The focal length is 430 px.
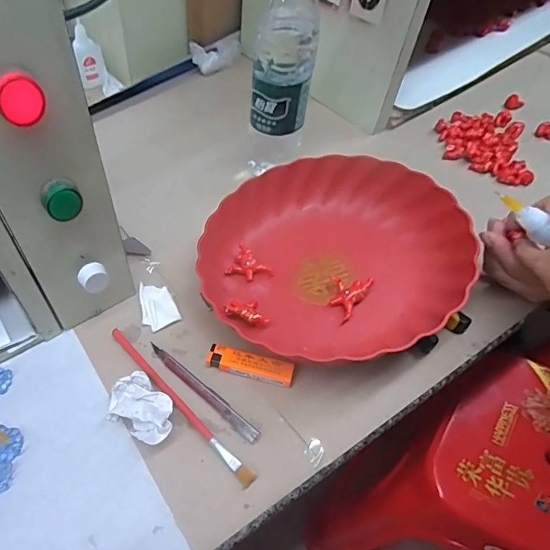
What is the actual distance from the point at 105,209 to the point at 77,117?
81mm

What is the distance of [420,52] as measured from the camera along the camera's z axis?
77.6 centimetres

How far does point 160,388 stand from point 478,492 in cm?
46.4

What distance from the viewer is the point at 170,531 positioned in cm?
29.0

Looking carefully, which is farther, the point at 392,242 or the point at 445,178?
the point at 445,178

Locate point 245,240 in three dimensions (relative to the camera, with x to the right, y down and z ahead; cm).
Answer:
(-3.7, -3.2, 48.4)

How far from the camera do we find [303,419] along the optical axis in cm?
37.3

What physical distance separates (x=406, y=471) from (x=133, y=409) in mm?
493

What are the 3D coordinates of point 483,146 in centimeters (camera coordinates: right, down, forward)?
(24.7, -14.6, 63.4)

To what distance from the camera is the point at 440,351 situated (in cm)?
43.7

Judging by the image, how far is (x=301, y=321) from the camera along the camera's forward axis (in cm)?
43.5

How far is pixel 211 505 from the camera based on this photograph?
308 millimetres

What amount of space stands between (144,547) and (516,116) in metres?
0.72

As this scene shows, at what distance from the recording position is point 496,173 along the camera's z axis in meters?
0.62

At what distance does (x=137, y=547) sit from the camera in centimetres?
28.0

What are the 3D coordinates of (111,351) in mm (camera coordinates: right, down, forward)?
(-161, 76, 392)

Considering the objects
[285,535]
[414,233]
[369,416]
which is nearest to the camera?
[369,416]

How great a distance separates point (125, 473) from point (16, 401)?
0.13 metres

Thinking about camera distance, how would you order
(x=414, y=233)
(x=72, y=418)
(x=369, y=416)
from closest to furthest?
(x=72, y=418), (x=369, y=416), (x=414, y=233)

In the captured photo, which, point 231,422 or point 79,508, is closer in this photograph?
point 79,508

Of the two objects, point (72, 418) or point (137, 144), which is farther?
point (137, 144)

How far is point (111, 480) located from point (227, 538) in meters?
0.10

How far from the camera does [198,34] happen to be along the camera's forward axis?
720 millimetres
